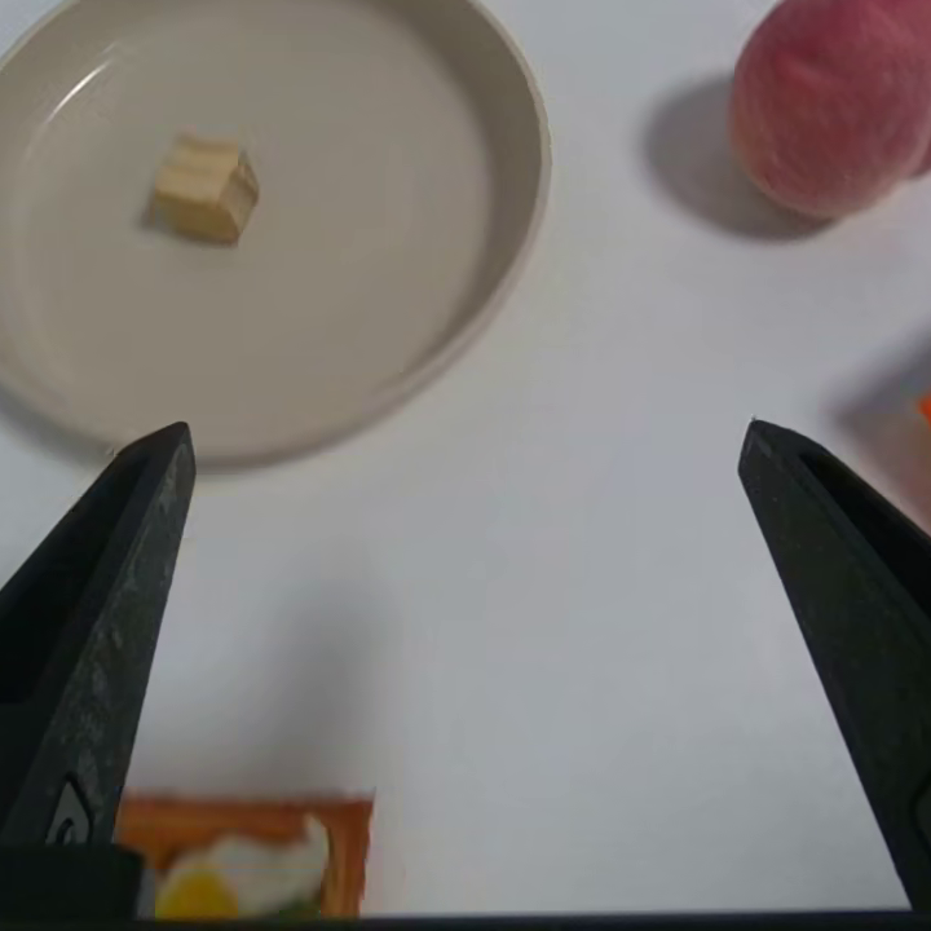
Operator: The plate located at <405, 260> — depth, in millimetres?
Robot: That's 305 millimetres.
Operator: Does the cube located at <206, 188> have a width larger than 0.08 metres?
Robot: No.
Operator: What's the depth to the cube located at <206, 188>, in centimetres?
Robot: I'd estimate 29.3 centimetres.
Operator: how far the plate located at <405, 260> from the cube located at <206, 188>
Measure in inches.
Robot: I get 2.9 inches.
